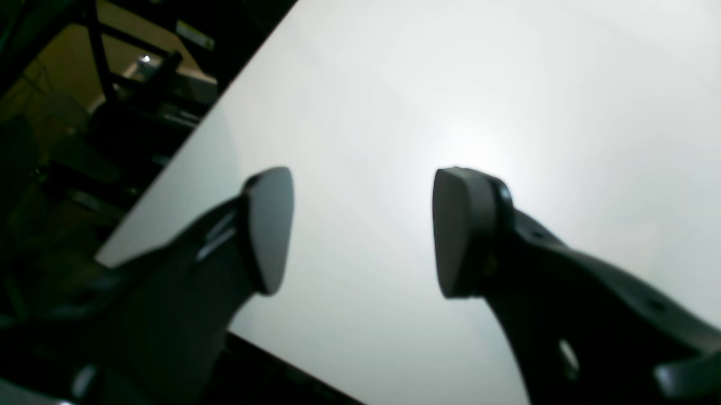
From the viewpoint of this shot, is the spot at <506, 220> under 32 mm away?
No.
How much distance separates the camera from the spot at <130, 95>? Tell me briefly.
It's about 951 mm away.
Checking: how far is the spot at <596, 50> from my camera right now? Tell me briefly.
Somewhere near 318 mm.
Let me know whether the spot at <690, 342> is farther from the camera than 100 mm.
No.
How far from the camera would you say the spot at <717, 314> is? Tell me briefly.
About 191 mm.
